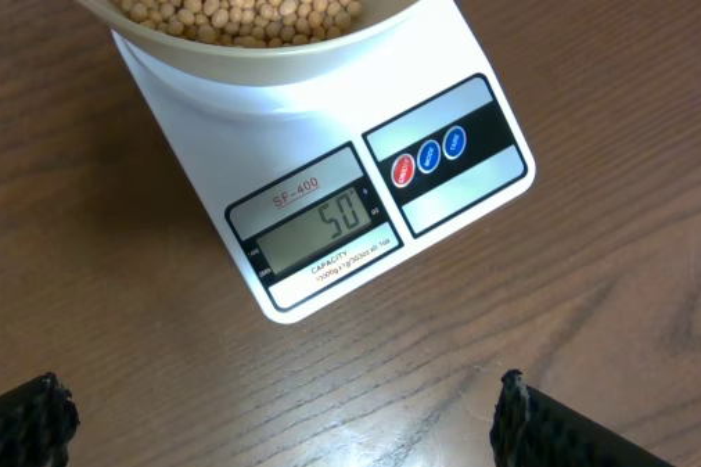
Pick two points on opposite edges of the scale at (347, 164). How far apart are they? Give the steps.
True size ≈ 15.2 cm
Opposite edges: (194, 185), (469, 33)
Size in the image = sqrt((469 - 194)^2 + (185 - 33)^2) = 314 px
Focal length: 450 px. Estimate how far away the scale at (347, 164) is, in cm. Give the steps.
Depth = focal length * true size / size in the image = 450 * 15.2 / 314 = 21.8 cm
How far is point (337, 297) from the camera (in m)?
0.22
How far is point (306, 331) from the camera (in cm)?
22.0
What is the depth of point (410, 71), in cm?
21.5
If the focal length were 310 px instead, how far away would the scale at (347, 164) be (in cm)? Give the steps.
Depth = focal length * true size / size in the image = 310 * 15.2 / 314 = 15.0 cm
